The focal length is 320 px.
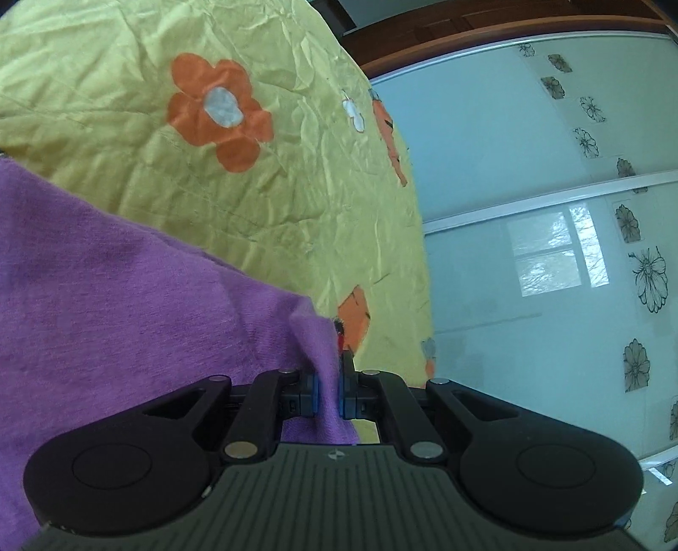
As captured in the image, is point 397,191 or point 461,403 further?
point 397,191

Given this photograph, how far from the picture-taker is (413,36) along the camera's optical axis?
158.2 cm

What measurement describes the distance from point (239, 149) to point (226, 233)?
0.205 ft

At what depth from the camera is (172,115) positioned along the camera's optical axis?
140 millimetres

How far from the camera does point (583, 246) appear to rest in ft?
2.07

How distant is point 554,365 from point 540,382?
0.06 meters

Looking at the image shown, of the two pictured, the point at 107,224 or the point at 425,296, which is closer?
the point at 107,224

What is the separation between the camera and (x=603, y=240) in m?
0.60

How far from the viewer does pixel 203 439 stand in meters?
0.07

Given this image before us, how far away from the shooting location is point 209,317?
13.5 centimetres

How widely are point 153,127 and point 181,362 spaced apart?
11.8 cm

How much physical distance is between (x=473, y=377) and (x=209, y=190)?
29.94 inches

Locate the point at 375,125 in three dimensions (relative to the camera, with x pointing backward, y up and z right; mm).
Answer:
(-479, 265, 67)

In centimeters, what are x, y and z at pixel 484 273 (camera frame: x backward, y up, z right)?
(-76.3, 2.9, 39.1)

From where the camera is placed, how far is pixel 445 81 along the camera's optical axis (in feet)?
3.21

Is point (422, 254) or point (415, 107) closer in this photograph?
point (422, 254)

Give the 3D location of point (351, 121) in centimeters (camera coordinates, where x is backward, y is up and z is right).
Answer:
(-38.0, 21.7, 2.1)

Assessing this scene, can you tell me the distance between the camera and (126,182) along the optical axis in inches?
4.51

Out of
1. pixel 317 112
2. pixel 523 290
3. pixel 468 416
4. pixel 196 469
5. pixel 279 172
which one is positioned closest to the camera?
pixel 196 469

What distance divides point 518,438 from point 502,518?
2.6 cm

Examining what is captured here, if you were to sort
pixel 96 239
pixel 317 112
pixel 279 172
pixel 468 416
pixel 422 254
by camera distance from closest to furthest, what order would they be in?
pixel 468 416 < pixel 96 239 < pixel 279 172 < pixel 317 112 < pixel 422 254

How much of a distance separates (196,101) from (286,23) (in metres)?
0.23

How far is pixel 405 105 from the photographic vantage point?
1047 millimetres
